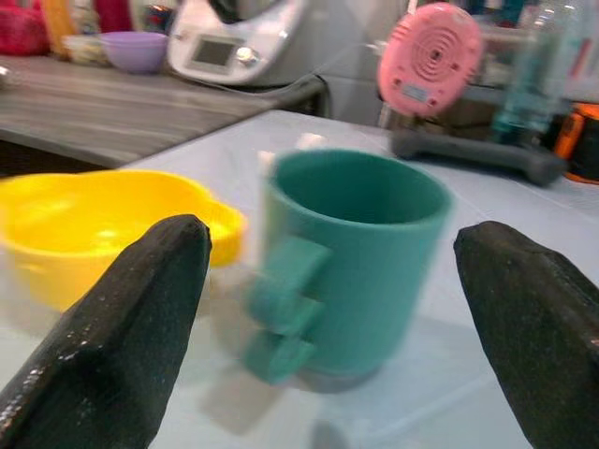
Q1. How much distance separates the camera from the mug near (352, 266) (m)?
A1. 0.138 m

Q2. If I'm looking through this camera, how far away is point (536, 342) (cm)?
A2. 6.8 cm

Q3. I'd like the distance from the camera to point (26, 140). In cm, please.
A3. 47.2 cm

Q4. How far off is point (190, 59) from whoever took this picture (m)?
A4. 0.812 m

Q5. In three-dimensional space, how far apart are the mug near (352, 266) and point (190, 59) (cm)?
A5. 80.4 cm

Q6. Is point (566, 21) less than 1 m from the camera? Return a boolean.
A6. true

